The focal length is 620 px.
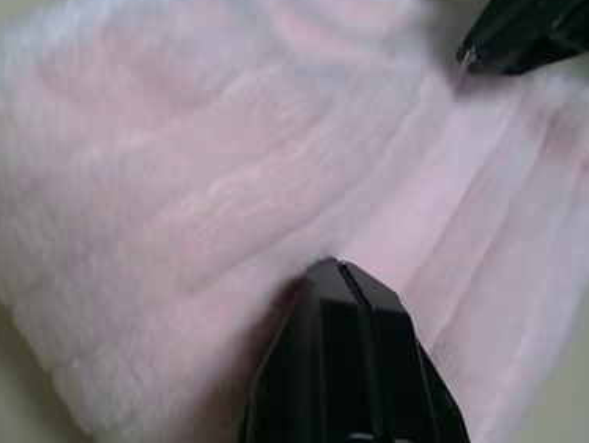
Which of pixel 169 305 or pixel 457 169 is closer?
pixel 169 305

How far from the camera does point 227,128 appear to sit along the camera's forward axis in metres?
0.139

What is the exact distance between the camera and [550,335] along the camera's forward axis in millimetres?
156

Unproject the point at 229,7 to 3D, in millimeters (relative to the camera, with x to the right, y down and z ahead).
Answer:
(-16, -53, 155)

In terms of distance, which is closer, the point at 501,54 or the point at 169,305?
the point at 169,305

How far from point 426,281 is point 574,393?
0.313 ft

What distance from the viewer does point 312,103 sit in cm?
15.1

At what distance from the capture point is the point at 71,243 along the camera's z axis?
121mm

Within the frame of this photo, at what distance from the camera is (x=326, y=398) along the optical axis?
8.7 cm

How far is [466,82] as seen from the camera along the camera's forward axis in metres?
0.183

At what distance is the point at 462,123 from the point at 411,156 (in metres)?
0.024

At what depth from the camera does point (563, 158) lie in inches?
7.12

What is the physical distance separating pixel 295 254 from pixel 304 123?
0.105ft

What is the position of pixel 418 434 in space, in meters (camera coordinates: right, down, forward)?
(0.017, 0.029, 0.085)

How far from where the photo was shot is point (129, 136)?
0.439ft

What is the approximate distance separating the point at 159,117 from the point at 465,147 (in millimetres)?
85

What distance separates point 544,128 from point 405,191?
57 millimetres

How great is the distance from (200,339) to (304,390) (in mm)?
35

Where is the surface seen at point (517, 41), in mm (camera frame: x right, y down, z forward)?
(66, -53, 185)

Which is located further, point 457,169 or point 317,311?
point 457,169

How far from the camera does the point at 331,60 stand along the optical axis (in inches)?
6.39
